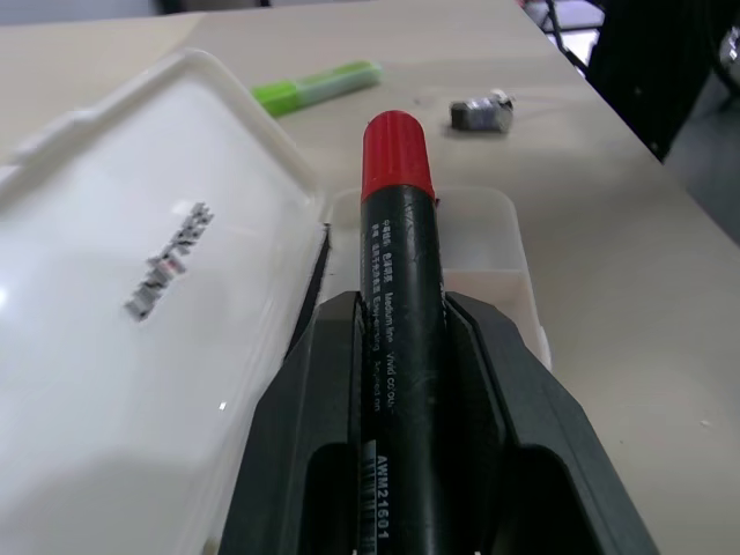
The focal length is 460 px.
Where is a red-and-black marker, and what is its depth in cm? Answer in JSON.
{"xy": [405, 511], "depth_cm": 6.8}
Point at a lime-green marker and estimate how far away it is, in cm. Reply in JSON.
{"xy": [283, 97], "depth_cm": 33.7}
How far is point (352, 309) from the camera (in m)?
0.09
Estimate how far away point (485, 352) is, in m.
0.07
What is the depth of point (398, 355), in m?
0.08
